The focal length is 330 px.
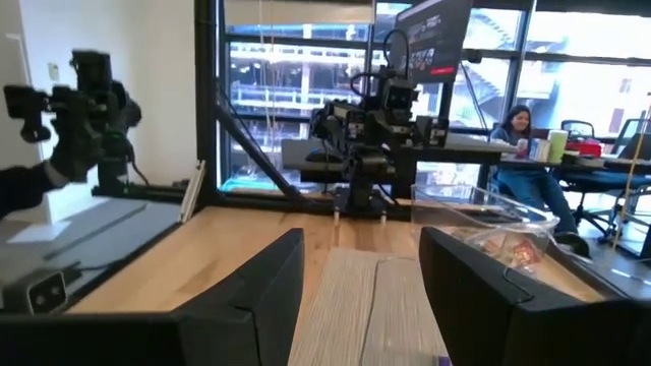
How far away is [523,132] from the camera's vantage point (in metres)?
2.543

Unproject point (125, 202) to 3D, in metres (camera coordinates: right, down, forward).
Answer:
(-0.476, 0.042, 0.760)

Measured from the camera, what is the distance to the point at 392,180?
1.063m

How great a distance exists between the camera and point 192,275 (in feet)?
1.573

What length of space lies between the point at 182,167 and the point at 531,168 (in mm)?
3148

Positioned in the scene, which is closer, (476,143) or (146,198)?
(146,198)

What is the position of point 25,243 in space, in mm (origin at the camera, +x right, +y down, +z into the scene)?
(-502, 97, 538)

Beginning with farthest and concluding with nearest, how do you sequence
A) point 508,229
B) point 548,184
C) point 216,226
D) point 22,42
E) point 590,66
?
1. point 590,66
2. point 548,184
3. point 22,42
4. point 216,226
5. point 508,229

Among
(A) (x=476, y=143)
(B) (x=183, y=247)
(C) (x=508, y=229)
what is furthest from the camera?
(A) (x=476, y=143)

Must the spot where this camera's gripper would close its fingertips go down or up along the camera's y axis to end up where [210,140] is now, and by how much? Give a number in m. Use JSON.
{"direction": "up", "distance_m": 0.117}

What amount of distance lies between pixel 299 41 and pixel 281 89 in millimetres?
527

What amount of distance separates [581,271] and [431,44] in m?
0.898

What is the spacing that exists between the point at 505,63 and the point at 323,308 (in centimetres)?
368.1

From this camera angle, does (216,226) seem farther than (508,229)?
Yes

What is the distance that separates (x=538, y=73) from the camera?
331.9 centimetres

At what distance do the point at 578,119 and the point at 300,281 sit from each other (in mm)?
4193

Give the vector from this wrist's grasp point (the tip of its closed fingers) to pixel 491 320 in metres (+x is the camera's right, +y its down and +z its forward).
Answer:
(0.021, 0.008, -0.045)

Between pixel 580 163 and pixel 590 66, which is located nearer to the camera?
pixel 580 163

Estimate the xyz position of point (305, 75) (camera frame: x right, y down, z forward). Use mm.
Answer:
(-268, -1144, 3471)

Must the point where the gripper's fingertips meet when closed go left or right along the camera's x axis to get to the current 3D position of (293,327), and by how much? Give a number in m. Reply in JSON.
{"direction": "left", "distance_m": 0.021}

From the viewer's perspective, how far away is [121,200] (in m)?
0.773

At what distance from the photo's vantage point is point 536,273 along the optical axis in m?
0.545

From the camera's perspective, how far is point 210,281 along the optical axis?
0.468 m

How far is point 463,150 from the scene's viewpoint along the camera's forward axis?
3.472 ft

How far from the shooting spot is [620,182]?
2.723 meters

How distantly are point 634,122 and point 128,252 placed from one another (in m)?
4.422

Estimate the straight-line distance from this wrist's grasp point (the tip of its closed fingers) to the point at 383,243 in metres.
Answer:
0.547
